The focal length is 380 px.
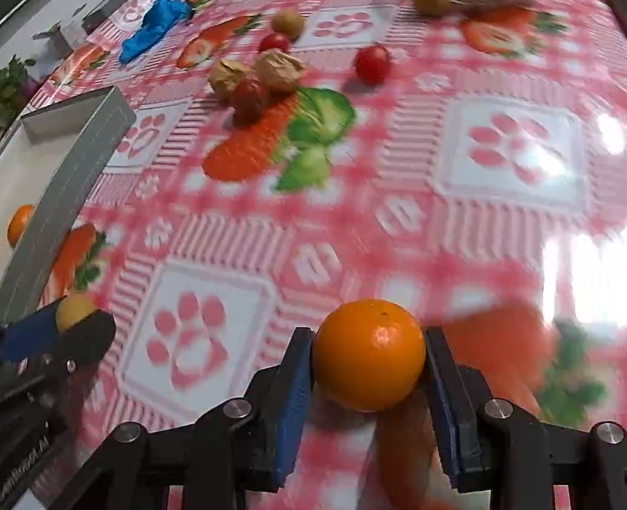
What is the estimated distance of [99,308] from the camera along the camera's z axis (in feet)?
0.60

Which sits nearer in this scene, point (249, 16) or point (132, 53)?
point (249, 16)

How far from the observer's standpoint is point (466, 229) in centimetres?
14.2

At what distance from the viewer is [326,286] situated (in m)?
0.15

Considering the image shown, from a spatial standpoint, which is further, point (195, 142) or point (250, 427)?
point (195, 142)

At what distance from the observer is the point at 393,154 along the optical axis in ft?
0.56

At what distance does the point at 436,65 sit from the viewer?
0.20 metres

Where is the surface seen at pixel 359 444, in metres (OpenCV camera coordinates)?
(0.014, 0.065, 0.117)

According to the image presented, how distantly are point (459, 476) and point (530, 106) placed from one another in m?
0.18

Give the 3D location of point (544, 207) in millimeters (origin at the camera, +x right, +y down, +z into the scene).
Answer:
(97, -20, 135)

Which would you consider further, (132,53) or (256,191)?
(132,53)

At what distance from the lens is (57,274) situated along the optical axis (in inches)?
8.38

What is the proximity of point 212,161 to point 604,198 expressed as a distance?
206mm

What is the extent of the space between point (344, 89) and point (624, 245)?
0.567 feet

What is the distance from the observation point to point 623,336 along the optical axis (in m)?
0.10

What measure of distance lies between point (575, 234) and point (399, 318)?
0.09 m

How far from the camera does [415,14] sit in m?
0.23
